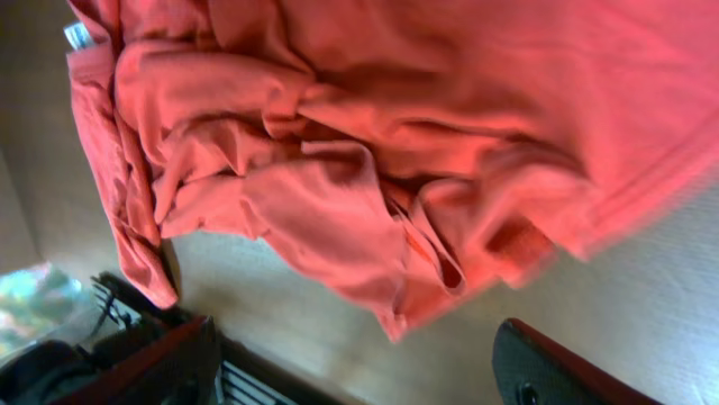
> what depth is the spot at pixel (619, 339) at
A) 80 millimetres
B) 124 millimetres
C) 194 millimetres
C
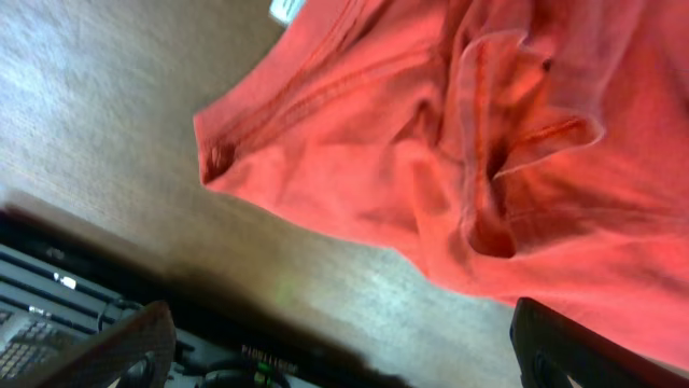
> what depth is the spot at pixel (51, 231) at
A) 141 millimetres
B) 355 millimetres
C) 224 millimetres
C
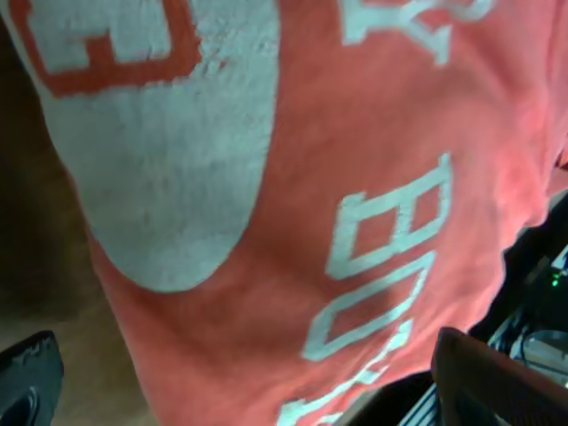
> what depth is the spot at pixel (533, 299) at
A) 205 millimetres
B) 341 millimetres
B
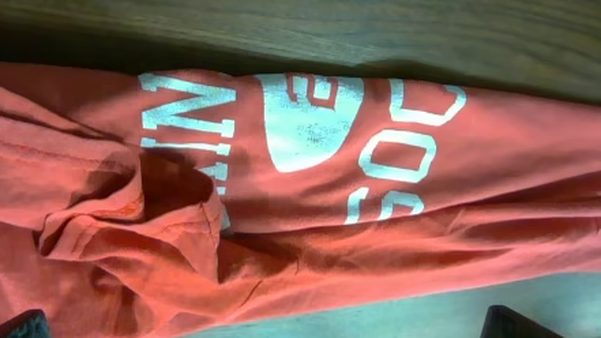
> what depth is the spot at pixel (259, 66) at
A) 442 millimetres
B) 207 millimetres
B
